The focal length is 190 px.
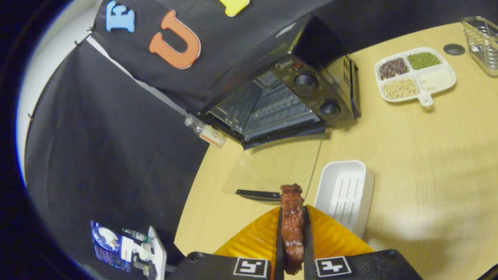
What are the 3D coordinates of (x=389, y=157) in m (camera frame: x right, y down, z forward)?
(0.208, 0.033, 0.220)

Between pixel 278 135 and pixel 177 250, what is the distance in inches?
38.39

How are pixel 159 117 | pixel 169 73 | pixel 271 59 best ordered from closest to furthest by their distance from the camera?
pixel 271 59 → pixel 169 73 → pixel 159 117

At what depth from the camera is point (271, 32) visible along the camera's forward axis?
0.552 metres

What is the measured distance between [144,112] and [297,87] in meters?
0.955

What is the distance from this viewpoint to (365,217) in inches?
7.39

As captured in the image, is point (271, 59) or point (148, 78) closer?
point (271, 59)

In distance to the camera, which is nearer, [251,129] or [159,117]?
[251,129]

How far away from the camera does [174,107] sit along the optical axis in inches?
40.99

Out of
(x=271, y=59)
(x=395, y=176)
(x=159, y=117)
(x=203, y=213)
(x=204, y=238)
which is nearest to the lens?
(x=395, y=176)

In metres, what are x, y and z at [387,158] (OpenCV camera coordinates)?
(0.205, 0.035, 0.223)

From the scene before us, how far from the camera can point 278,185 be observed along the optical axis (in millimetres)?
380

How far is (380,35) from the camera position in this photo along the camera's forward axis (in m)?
0.389

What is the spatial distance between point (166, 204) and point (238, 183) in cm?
64.2

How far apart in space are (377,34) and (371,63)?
18.5 centimetres

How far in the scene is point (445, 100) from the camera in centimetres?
16.5

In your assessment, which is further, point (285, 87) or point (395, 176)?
point (285, 87)

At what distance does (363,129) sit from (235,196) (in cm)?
36.4

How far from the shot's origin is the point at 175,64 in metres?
0.812

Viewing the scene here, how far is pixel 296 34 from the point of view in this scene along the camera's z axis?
25.9cm

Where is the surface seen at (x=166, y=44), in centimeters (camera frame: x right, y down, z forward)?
(-44.1, -51.3, 72.0)

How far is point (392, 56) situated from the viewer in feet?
0.937

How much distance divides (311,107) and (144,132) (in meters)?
0.926
